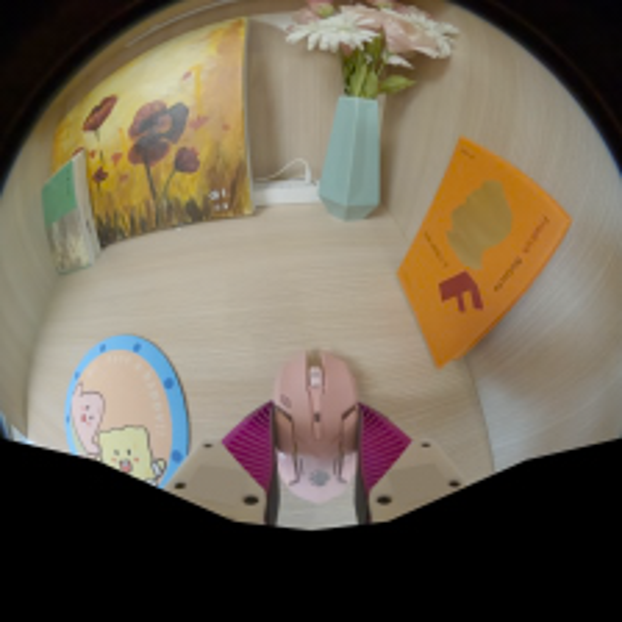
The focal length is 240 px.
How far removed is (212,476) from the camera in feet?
0.239

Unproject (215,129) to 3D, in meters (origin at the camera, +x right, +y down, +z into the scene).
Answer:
(-0.138, -0.260, 0.253)

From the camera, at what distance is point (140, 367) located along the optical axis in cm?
20.7

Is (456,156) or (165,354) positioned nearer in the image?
(456,156)

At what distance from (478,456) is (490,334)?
0.123m

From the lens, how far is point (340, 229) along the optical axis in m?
0.352

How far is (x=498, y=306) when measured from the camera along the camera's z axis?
0.453 ft

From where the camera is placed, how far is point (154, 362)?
21.3 cm

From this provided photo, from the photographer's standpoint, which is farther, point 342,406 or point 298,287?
point 298,287

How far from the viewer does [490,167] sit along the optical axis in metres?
0.120

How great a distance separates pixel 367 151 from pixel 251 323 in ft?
0.863

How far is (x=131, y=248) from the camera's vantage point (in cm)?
33.5

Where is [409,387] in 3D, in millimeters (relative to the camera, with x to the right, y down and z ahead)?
(93, 73, 208)

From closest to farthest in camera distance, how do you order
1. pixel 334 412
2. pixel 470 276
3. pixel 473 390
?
pixel 334 412 → pixel 470 276 → pixel 473 390

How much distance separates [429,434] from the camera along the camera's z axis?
17.9cm

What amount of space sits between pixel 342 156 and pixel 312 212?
0.119 meters

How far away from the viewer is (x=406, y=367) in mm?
221

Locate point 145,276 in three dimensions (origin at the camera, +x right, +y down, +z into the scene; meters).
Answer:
(-0.241, -0.049, 0.290)

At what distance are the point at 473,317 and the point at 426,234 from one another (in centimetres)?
10.2

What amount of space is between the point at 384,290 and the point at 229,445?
0.784ft

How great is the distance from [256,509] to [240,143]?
15.14 inches

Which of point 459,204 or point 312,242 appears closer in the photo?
point 459,204

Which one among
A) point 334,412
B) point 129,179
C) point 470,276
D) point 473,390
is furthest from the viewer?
point 129,179
